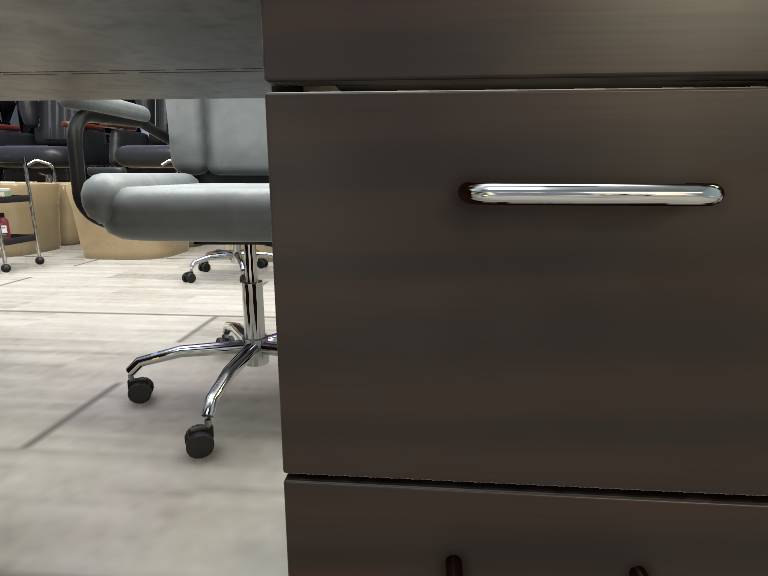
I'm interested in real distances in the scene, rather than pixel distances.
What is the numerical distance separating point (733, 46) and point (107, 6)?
350mm

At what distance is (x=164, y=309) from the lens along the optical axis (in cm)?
194.3

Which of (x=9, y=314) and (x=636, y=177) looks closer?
(x=636, y=177)

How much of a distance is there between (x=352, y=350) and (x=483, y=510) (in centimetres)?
12.6

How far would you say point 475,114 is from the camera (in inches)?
9.92

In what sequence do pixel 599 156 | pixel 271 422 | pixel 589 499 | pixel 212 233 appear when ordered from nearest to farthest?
1. pixel 599 156
2. pixel 589 499
3. pixel 212 233
4. pixel 271 422

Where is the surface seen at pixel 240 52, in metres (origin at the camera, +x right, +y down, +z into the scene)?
(-0.123, -0.201, 0.429)

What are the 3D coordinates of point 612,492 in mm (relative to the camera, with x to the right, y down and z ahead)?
(135, 121, 297)

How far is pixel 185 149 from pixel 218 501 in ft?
2.786

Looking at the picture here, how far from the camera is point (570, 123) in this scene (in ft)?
0.818

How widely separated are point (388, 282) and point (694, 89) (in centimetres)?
17.7

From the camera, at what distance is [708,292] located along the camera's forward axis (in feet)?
0.860

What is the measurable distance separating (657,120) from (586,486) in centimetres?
20.4

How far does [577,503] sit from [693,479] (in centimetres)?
6.6

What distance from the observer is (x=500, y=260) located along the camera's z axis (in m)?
0.267

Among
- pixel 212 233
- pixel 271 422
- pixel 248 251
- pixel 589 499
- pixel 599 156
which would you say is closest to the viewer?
pixel 599 156

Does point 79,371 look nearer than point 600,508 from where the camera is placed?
No

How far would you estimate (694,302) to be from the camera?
0.866 feet

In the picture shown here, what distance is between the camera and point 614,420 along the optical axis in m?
0.282

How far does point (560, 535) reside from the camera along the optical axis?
301mm

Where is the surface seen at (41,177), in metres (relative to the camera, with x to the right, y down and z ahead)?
(-2.472, -0.798, 3.621)

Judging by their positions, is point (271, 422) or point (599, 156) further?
point (271, 422)

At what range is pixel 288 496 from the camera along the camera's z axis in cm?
31.0
